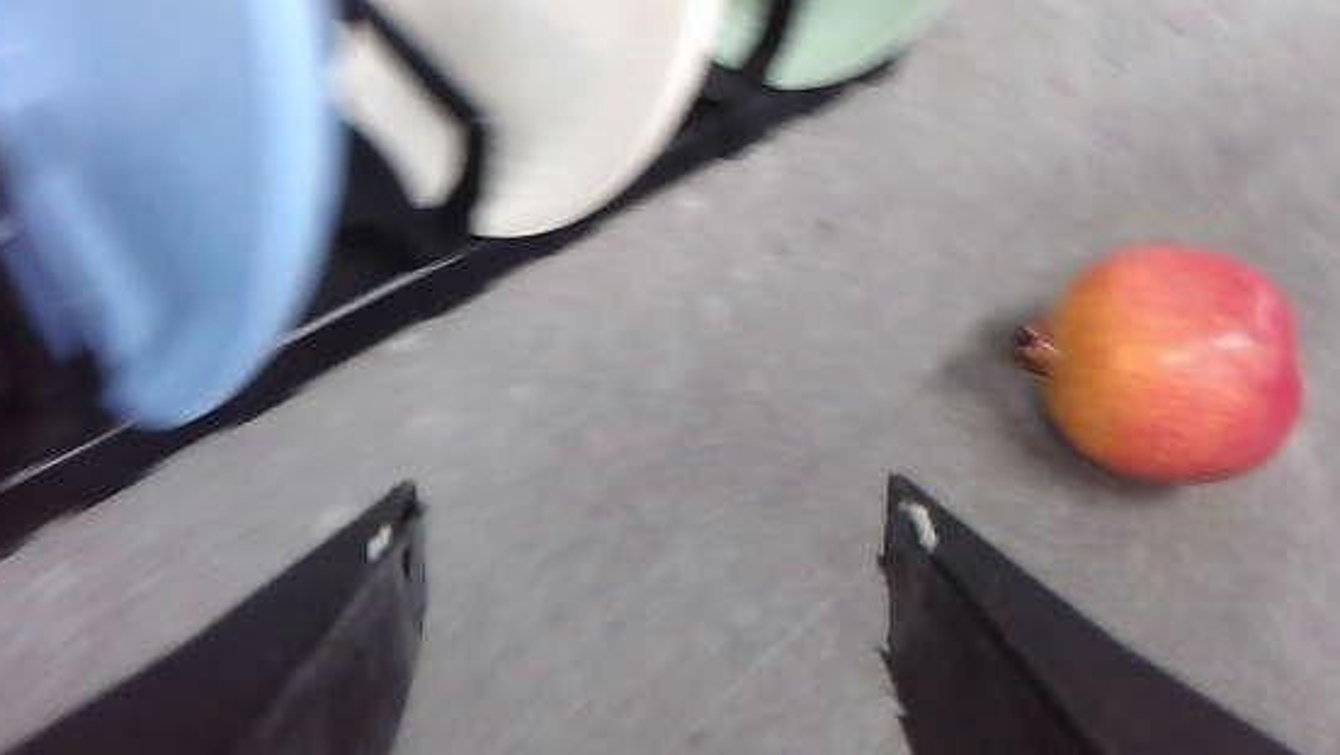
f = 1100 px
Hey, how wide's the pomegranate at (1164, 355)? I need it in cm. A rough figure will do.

8 cm wide.

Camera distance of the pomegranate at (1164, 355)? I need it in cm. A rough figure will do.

About 34 cm from the camera.

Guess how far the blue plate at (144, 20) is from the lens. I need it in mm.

It's roughly 338 mm from the lens.

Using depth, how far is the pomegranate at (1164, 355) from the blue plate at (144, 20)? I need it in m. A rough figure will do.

roughly 0.33 m

